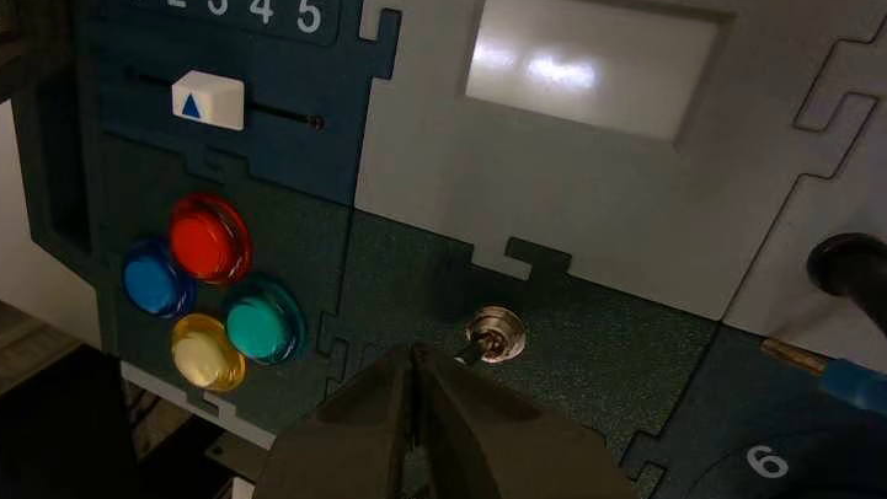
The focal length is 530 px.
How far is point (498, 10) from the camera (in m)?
0.120
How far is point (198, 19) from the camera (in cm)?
15.2
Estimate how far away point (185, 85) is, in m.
0.145
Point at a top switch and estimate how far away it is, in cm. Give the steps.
Position in the image: (206, 94)
Opposite edges: (172, 91), (242, 106)
Span in pixels = √((242 − 172)² + (106 − 91)²) = 72 px
Real span ≈ 1.9 cm
Depth = focal length × real span / span in pixels = 530 × 1.9 / 72 = 14.0 cm
